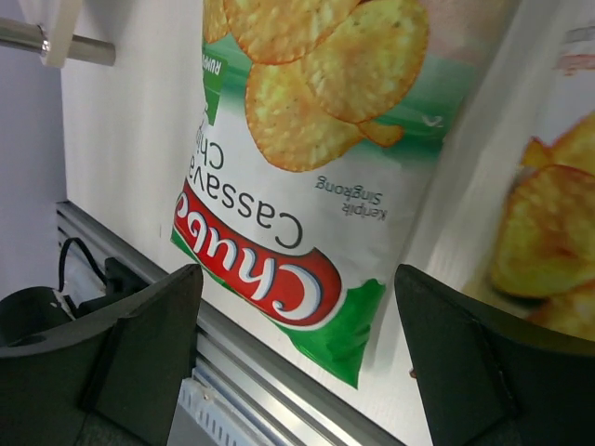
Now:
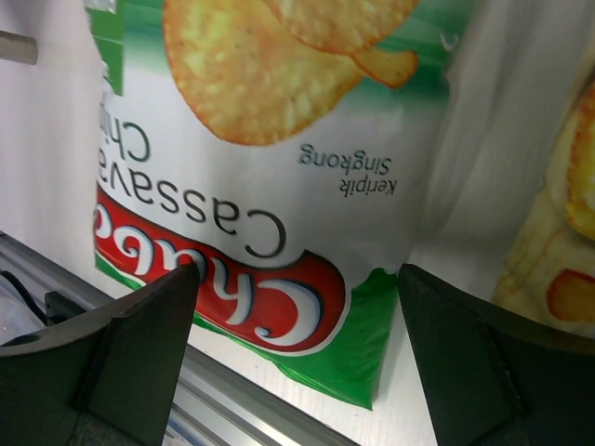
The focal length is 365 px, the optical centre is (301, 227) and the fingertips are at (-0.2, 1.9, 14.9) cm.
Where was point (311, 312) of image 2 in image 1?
[314, 295]
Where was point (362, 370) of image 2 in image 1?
[347, 352]
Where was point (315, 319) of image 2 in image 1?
[316, 301]
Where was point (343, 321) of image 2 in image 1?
[337, 309]
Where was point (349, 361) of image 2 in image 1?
[338, 343]
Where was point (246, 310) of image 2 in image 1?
[268, 287]
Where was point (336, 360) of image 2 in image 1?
[328, 340]
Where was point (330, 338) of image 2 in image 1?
[326, 320]
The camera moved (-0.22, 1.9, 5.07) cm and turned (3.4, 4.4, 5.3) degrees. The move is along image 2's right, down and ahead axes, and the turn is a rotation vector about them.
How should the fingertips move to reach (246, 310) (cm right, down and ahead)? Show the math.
Match in image 1: (268, 287)
Lens distortion: small
With the camera's turn undone = (268, 287) rotated by (-3.4, -4.4, -5.3) degrees = (246, 314)
Disparity in y = 314 − 310 = 4 px, too small to triangulate
Depth ≈ 14.0 cm
Right of the camera = (x − centre x) × depth ÷ focal length = (246 − 301) × 14.0 ÷ 365 = -2.1 cm
Down from the camera = (y − centre y) × depth ÷ focal length = (310 − 227) × 14.0 ÷ 365 = 3.2 cm
Offset = (right, down, depth) − fingertips = (-2.1, 3.2, 14.0) − (-0.2, 1.9, 14.9) = (-1.9, 1.3, -0.9) cm
Between the fingers? yes
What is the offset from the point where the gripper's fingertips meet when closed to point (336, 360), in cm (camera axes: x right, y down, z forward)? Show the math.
Match in image 1: (328, 340)
Lens distortion: too large to triangulate
Depth ≈ 14.7 cm
Right of the camera = (x − centre x) × depth ÷ focal length = (336 − 301) × 14.7 ÷ 365 = 1.4 cm
Down from the camera = (y − centre y) × depth ÷ focal length = (360 − 227) × 14.7 ÷ 365 = 5.4 cm
Offset = (right, down, depth) − fingertips = (1.4, 5.4, 14.7) − (-0.2, 1.9, 14.9) = (1.6, 3.5, -0.2) cm
Between the fingers? no
